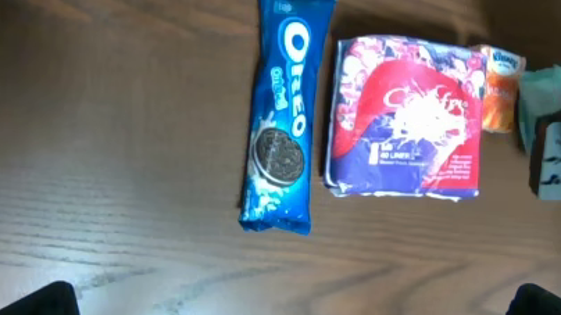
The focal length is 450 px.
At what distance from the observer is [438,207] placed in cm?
43.3

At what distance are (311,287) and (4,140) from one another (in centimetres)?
26.8

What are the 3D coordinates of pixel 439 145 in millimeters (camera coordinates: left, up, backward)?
(-125, 10, -350)

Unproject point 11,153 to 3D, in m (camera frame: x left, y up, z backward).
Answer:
(0.188, 0.003, -0.317)

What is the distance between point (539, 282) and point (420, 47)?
1.038 feet

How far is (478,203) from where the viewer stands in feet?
1.471

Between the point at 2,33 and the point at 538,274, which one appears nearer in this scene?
the point at 2,33

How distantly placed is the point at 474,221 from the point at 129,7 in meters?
0.370

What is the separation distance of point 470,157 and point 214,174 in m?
0.209

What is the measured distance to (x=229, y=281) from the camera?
377 millimetres

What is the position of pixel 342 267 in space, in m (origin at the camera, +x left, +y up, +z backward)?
(-0.056, -0.099, -0.408)

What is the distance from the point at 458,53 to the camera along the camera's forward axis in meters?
0.355

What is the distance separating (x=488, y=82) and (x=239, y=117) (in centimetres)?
22.7

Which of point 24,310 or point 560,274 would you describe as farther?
point 560,274

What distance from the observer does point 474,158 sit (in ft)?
1.214

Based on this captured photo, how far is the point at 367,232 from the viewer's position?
412mm

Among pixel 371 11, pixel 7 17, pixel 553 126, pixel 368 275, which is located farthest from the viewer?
pixel 368 275

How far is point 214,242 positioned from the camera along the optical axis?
0.369 meters

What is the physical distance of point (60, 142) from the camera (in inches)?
12.82

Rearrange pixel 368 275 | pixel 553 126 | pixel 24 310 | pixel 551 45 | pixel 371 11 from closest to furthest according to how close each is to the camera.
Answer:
pixel 24 310
pixel 553 126
pixel 371 11
pixel 368 275
pixel 551 45

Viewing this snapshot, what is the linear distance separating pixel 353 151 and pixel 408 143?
0.145ft

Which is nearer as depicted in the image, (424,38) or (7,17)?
(7,17)

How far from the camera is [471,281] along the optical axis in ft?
1.497
